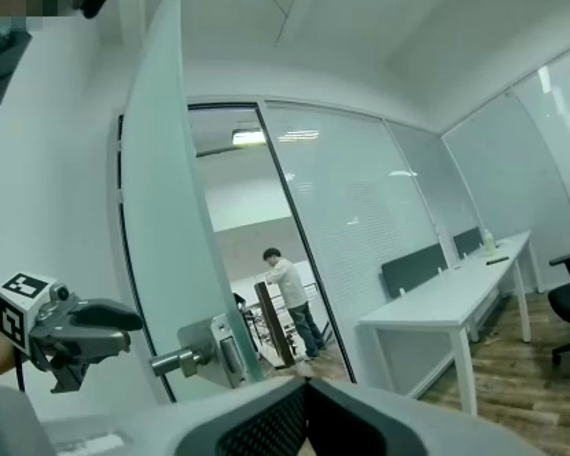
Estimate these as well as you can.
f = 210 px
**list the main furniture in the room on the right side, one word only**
Desk

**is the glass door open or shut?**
The glass door is open.

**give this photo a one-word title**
Doorway

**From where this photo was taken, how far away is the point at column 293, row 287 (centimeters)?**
In this image, the depth of the point at column 293, row 287 is roughly 231 cm.

